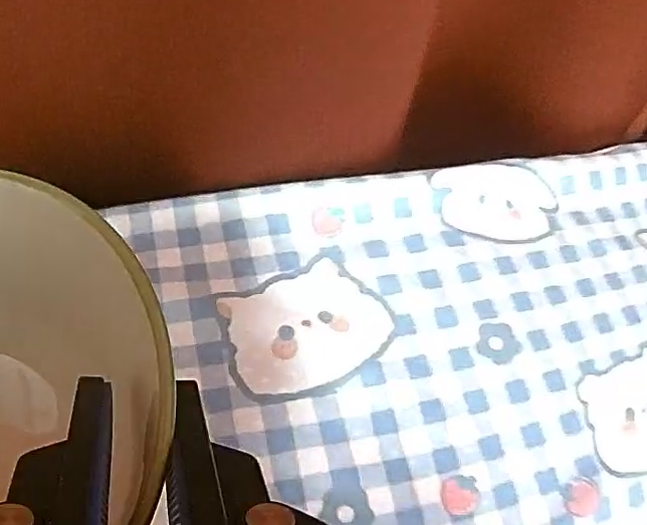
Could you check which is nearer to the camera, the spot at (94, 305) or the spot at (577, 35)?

the spot at (94, 305)

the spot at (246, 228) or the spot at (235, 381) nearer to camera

the spot at (235, 381)

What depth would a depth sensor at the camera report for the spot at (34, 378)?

12.8 cm

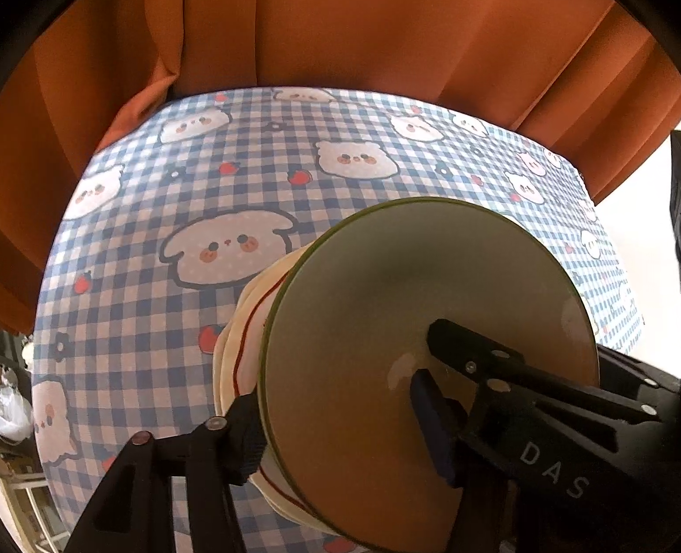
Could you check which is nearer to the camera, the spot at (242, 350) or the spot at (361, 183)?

the spot at (242, 350)

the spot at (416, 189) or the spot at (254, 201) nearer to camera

the spot at (254, 201)

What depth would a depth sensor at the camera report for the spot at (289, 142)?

29.9 cm

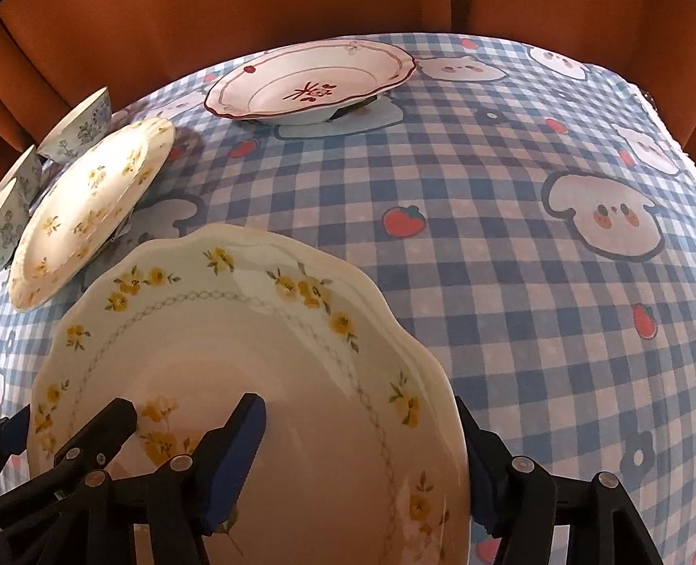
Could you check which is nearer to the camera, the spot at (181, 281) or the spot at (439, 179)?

the spot at (181, 281)

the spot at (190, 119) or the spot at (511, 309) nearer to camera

the spot at (511, 309)

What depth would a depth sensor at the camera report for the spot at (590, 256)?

14.5 cm

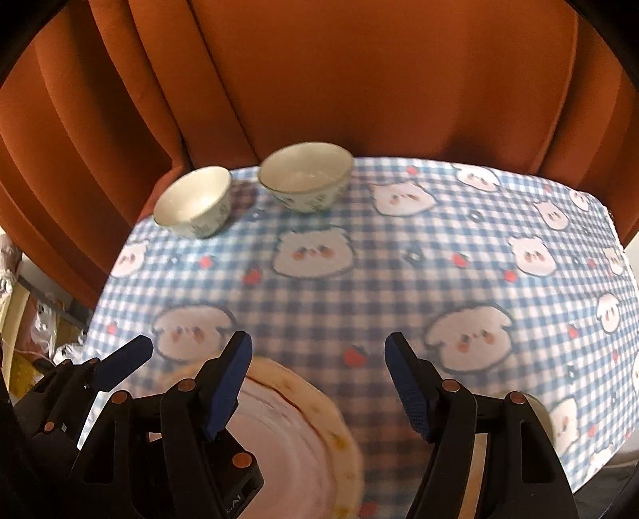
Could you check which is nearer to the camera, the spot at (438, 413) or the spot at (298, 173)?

the spot at (438, 413)

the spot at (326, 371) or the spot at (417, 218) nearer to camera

the spot at (326, 371)

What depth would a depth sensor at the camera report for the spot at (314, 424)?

16.4 cm

